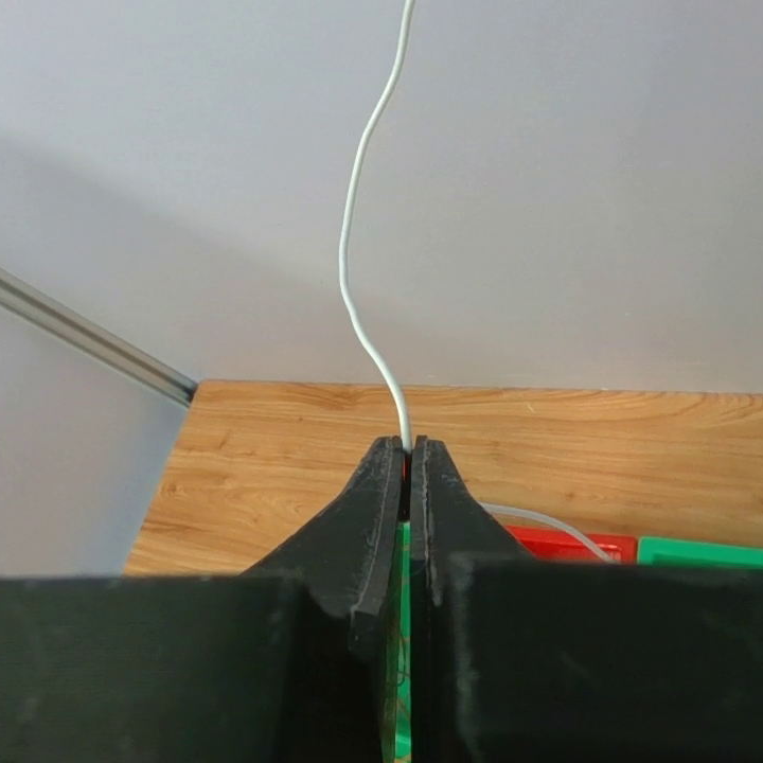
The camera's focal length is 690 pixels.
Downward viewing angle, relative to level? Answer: 45 degrees
